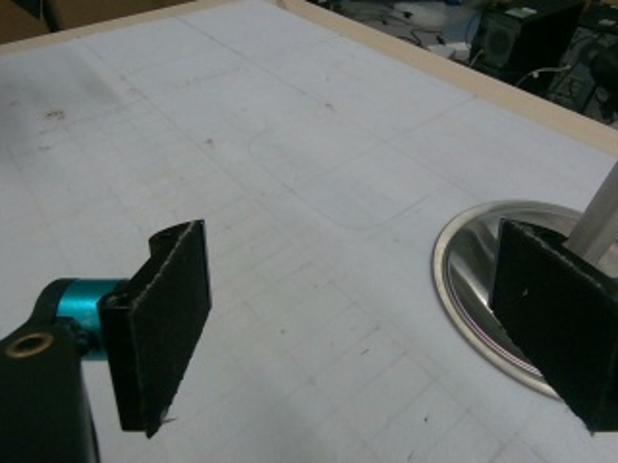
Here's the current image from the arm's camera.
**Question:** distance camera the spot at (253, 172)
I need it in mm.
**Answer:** That's 322 mm.

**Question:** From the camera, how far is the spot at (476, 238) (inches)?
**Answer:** Its depth is about 11 in.

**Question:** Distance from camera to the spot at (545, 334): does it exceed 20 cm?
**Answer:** nope

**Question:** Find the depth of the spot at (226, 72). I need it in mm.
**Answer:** The depth is 447 mm.

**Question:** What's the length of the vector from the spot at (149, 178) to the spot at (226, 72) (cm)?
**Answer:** Close to 19 cm.

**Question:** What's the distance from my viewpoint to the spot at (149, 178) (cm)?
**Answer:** Roughly 32 cm.

